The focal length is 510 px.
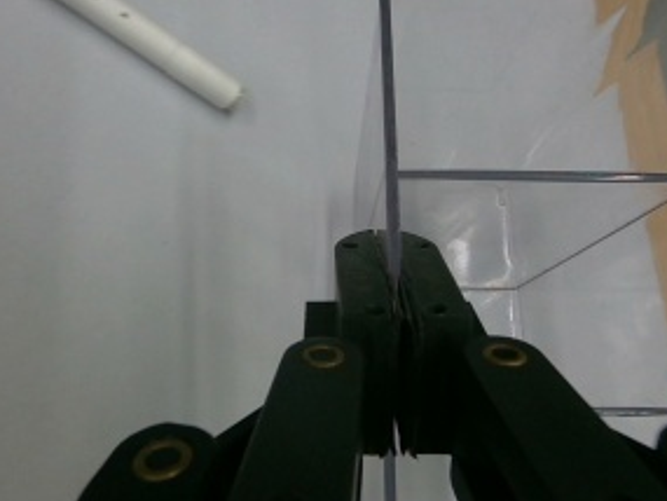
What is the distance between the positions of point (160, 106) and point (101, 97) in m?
0.020

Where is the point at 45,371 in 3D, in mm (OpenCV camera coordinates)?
(-85, 36, 151)

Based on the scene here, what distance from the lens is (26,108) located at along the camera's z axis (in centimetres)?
16.5

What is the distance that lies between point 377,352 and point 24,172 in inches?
5.46

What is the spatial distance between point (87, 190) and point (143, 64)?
2.10 inches

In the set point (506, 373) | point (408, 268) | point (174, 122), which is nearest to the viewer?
point (506, 373)

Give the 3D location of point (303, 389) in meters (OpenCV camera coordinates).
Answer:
(-0.004, 0.018, 0.065)

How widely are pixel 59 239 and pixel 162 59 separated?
73 mm

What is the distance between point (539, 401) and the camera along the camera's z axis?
6.2 cm

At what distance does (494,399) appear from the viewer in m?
0.062

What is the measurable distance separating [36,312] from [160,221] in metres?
0.047

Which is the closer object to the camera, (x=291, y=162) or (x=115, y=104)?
(x=115, y=104)

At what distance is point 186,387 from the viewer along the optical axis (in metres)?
0.167

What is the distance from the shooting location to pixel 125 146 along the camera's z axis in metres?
0.176

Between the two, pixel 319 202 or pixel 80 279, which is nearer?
pixel 80 279

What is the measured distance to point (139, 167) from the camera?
0.177m

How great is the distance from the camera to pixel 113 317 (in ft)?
0.532

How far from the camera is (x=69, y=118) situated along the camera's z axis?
17.0cm

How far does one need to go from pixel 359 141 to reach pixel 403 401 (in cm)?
15.4

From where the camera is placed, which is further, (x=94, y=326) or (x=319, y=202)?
(x=319, y=202)

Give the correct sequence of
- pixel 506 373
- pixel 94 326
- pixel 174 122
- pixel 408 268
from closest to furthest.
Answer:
pixel 506 373 → pixel 408 268 → pixel 94 326 → pixel 174 122

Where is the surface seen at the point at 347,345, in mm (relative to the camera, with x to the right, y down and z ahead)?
(2, 14, 73)

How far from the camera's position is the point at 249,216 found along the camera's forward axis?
7.47 inches
